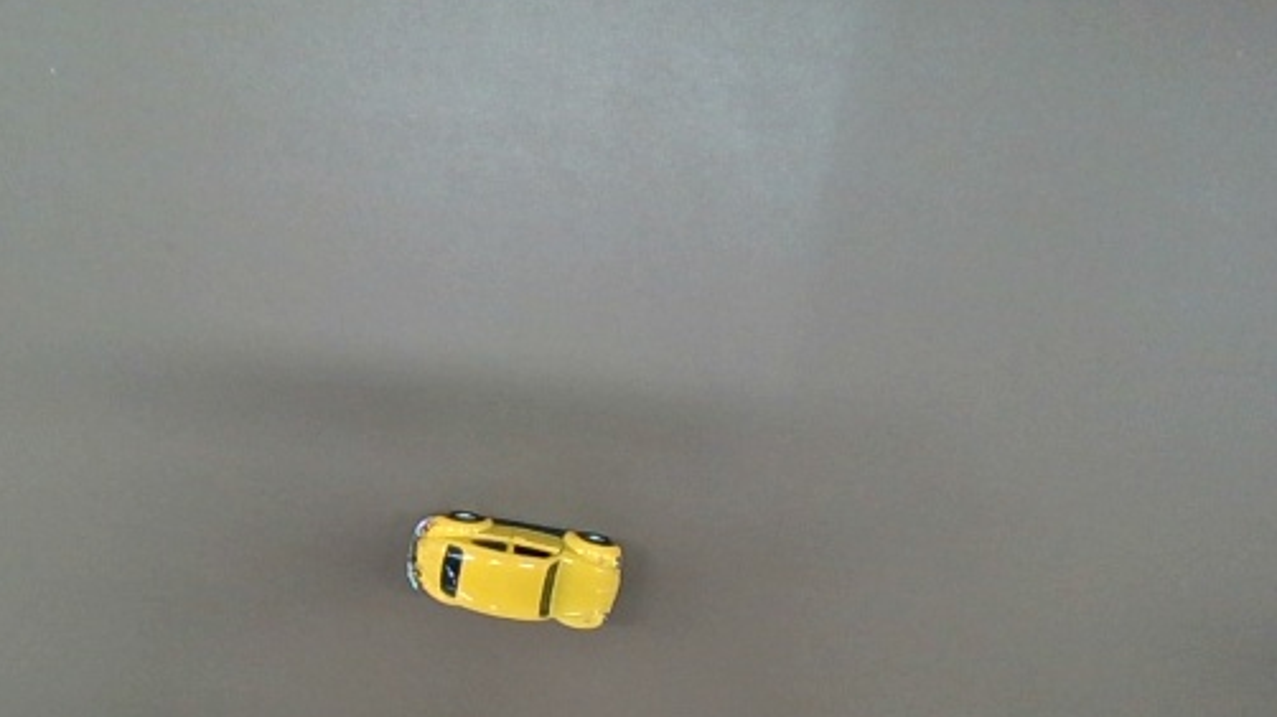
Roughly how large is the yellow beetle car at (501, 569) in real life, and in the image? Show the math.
Actual size: about 10.8 cm
Edges: (410, 555), (618, 587)
Apparent size = sqrt((618 - 410)^2 + (587 - 555)^2) = 210 px
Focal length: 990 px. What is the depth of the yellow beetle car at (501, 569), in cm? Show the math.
Distance from the camera = focal length * actual size / apparent size = 990 * 10.8 / 210 = 50.9 cm
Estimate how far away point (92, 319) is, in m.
0.501
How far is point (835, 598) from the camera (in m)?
0.525
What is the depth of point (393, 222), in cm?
49.0
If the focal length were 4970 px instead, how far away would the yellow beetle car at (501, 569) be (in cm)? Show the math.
Distance from the camera = focal length * actual size / apparent size = 4970 * 10.8 / 210 = 255.6 cm
